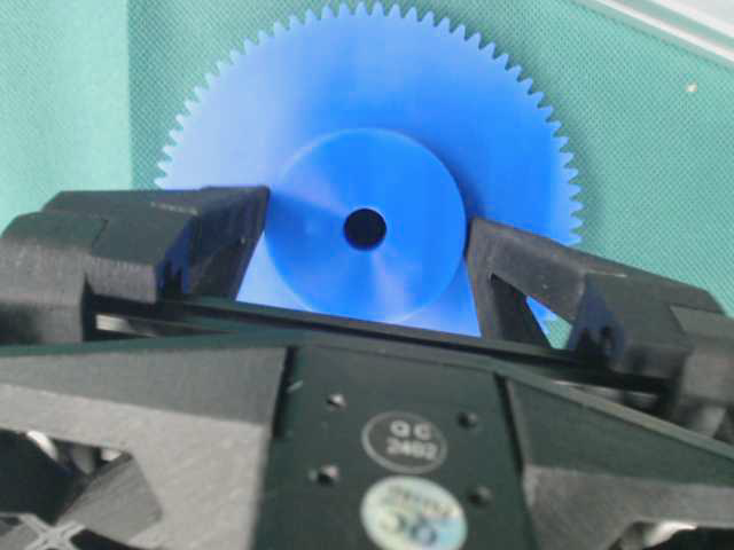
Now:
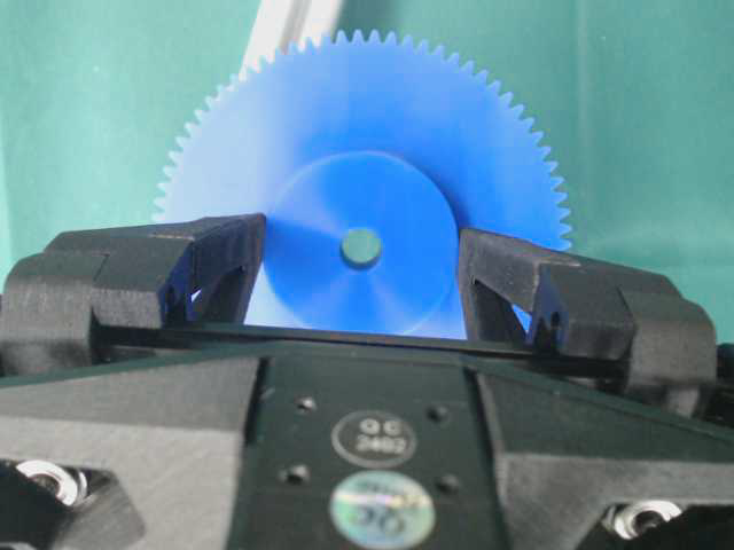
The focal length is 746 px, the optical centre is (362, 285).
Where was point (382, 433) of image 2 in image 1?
moved
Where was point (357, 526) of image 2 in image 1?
moved
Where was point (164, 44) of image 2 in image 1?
out of view
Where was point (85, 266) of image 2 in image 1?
moved
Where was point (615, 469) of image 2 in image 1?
moved
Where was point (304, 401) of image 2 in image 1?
moved
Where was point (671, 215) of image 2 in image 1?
out of view
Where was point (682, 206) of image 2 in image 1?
out of view
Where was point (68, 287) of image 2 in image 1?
moved
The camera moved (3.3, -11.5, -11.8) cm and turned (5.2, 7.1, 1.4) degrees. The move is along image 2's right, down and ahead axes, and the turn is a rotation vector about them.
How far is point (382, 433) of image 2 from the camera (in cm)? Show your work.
Match in image 1: it moved, so can't triangulate
Estimated depth ≈ 8.4 cm
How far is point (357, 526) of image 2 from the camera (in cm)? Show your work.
Match in image 1: it moved, so can't triangulate
Estimated depth ≈ 7.2 cm
